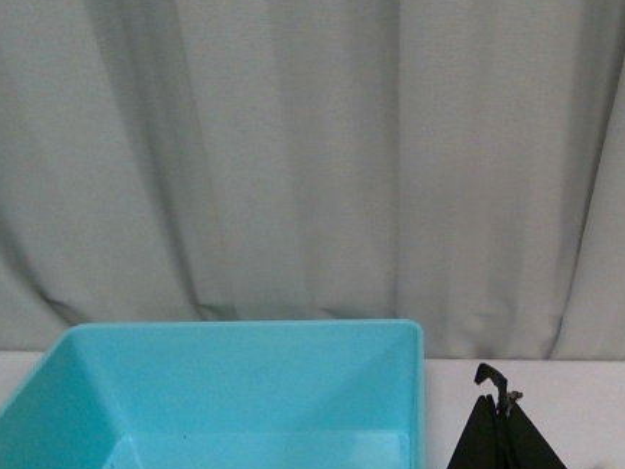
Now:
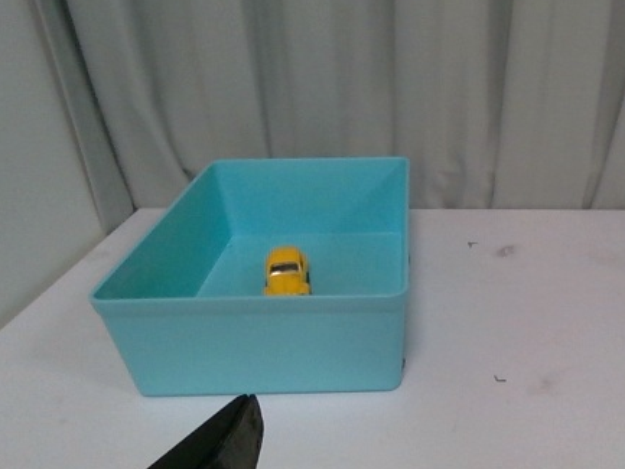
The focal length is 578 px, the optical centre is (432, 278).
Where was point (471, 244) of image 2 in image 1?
hidden
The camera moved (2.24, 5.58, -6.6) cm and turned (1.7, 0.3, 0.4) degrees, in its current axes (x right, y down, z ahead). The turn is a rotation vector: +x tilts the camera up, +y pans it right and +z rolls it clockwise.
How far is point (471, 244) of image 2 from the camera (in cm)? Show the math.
Match in image 1: hidden, so can't triangulate
Depth ≈ 71.2 cm
